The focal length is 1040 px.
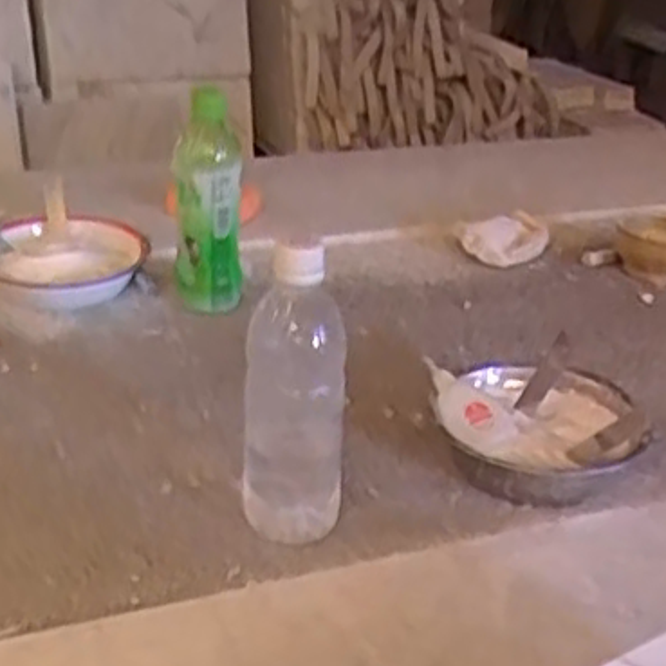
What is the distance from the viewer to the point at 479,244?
3.780ft

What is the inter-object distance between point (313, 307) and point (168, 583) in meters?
0.198

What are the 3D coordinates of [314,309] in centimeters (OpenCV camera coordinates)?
(-1.1, -1.5, 65.2)

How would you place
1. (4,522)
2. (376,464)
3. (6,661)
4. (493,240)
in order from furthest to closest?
(493,240), (376,464), (4,522), (6,661)

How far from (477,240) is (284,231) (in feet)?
0.758

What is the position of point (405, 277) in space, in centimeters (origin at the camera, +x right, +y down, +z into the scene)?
(7.7, -6.0, 112.1)

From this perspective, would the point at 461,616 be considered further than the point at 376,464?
No

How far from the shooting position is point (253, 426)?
0.676 m

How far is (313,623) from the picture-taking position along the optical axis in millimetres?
608

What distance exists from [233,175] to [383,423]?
0.889ft

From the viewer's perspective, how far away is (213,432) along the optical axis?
81.8cm

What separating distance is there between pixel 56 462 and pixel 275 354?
212 mm

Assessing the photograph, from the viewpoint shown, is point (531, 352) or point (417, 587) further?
point (531, 352)

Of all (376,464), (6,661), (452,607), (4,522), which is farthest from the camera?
(376,464)

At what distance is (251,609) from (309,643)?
0.047m

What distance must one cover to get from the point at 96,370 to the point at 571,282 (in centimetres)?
54.6

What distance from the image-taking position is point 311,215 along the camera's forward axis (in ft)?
4.133

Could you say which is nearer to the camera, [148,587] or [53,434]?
[148,587]

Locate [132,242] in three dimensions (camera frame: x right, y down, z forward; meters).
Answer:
(-0.199, -0.089, 1.037)

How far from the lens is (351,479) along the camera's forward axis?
75.7cm

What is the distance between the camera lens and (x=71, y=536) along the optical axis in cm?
68.7

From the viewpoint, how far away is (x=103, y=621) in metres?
0.607

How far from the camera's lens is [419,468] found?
2.603 ft
